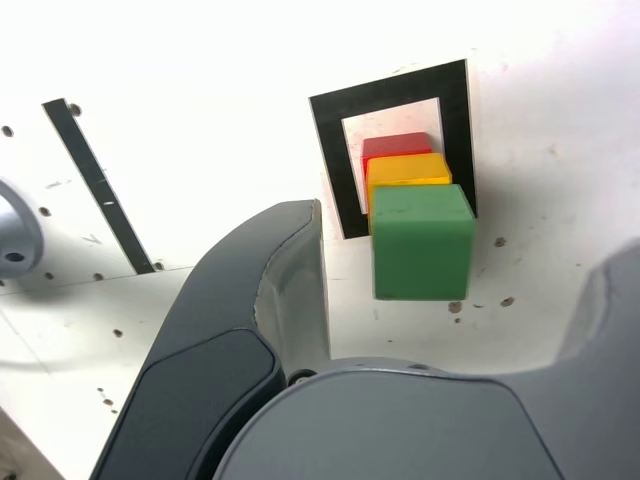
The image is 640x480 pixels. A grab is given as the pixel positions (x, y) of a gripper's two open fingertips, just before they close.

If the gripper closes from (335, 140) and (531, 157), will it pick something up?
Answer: No

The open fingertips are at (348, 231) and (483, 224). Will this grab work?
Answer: Yes

